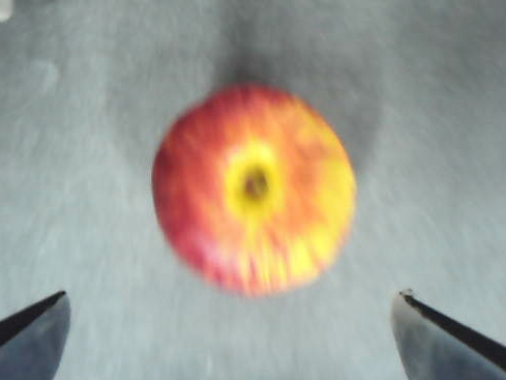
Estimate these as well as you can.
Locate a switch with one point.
can't see any switch
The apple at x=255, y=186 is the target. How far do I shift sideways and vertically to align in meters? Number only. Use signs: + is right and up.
+0.006, +0.025
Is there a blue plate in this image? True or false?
false
